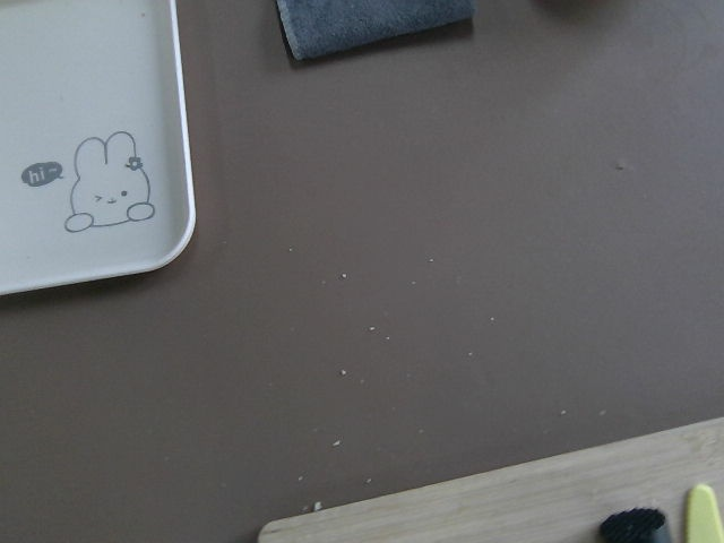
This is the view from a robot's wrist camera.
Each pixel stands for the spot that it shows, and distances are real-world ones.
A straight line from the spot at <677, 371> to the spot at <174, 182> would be 32.5 centimetres long.
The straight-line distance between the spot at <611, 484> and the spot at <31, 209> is 38.9 centimetres.
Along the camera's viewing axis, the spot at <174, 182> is 33.8 centimetres out.
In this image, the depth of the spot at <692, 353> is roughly 30.0 centimetres.
